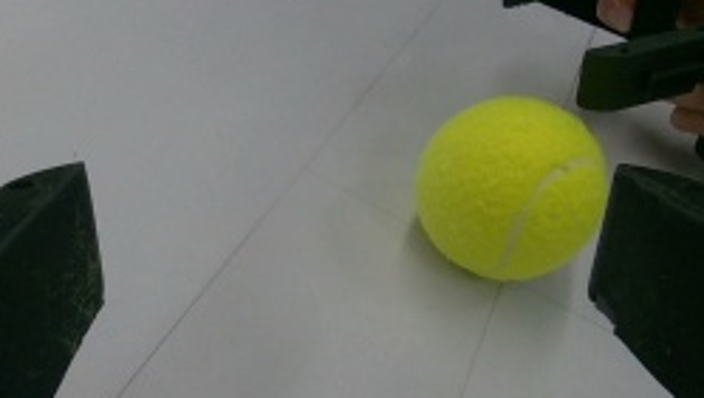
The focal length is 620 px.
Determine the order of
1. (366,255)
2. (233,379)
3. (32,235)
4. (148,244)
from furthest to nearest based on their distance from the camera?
(366,255)
(148,244)
(233,379)
(32,235)

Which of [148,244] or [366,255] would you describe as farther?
[366,255]

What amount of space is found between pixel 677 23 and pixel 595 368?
16.5 centimetres

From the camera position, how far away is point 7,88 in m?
0.241

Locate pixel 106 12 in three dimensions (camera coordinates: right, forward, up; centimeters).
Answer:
(-11.9, 29.5, 9.0)

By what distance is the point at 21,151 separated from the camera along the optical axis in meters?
0.222

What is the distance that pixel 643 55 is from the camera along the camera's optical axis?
0.718 ft

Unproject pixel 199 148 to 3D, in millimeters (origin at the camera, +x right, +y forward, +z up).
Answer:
(-63, 250, 21)

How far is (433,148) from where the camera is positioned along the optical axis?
0.736ft

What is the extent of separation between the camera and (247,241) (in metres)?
0.223

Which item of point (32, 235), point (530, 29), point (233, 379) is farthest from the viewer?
point (530, 29)

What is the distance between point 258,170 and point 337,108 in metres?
0.062

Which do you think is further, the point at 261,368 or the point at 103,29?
the point at 103,29

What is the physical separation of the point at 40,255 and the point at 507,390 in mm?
175

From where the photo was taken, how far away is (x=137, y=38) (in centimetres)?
28.8

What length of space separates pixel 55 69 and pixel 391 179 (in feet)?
0.496

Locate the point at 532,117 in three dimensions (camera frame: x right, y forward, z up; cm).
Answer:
(6.0, 21.2, 2.7)

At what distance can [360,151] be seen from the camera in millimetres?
278

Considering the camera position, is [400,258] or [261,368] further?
[400,258]

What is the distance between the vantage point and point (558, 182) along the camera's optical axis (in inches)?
7.97

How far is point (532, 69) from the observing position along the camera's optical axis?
0.376m

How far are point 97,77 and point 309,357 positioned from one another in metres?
0.155

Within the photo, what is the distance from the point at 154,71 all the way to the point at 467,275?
6.42 inches
